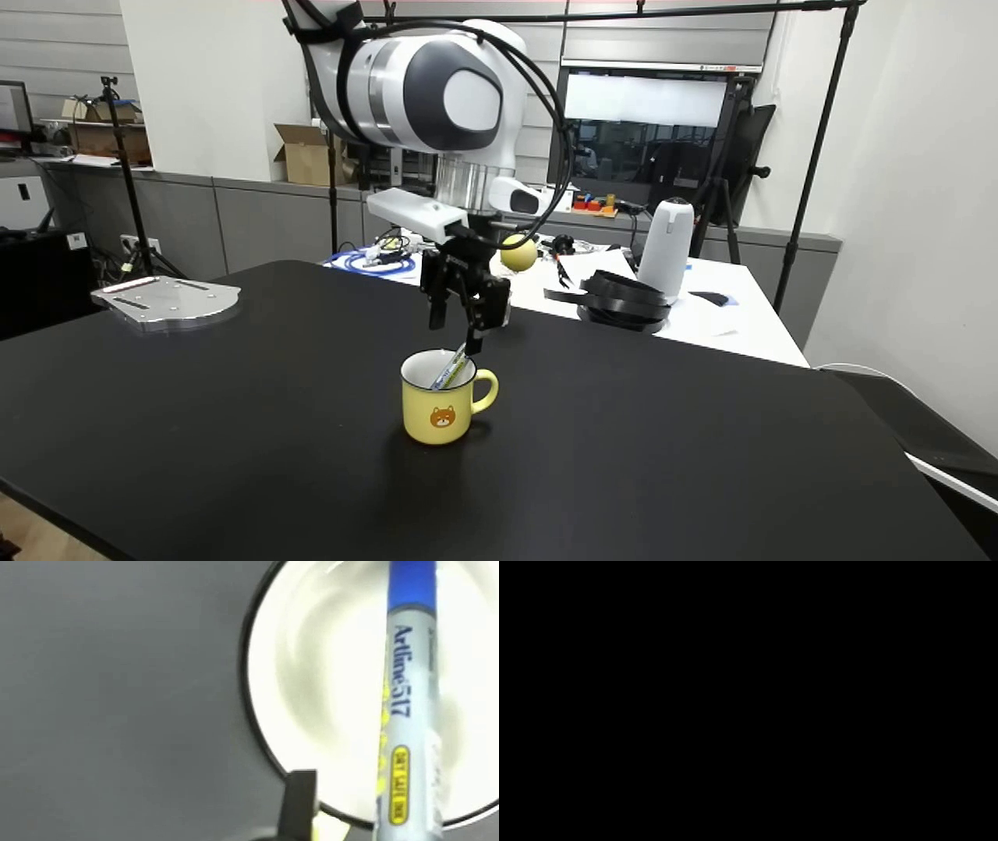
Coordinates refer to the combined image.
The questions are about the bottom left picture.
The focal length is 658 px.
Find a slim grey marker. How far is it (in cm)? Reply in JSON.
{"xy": [411, 709], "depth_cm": 18.3}
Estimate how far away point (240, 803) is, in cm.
28.1
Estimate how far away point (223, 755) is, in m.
0.275
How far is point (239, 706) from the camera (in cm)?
27.0
